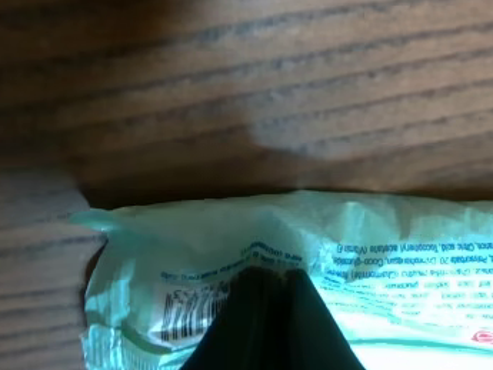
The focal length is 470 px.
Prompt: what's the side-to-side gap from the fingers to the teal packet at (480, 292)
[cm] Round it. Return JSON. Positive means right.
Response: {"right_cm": 4}

